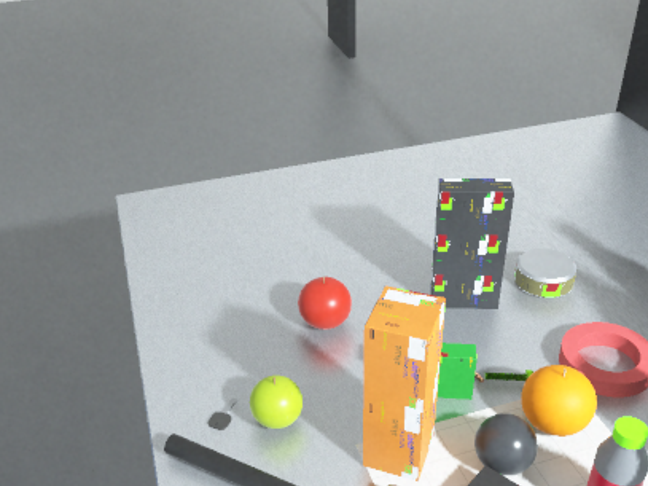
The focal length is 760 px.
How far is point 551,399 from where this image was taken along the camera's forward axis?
2.810 ft

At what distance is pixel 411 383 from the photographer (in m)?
0.77

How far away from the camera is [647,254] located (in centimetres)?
119.7

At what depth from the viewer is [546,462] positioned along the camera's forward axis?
2.835 feet

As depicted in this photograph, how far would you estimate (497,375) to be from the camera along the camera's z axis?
3.167ft

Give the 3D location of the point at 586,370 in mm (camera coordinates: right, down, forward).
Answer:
(326, 159, 953)

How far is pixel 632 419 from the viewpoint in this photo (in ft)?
2.42

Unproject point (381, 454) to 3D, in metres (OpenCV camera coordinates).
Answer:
(0.064, 0.236, 0.842)

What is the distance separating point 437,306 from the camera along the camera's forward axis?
0.77 meters

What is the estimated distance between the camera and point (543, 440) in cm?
89.1

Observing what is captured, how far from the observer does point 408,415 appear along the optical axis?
79.3cm
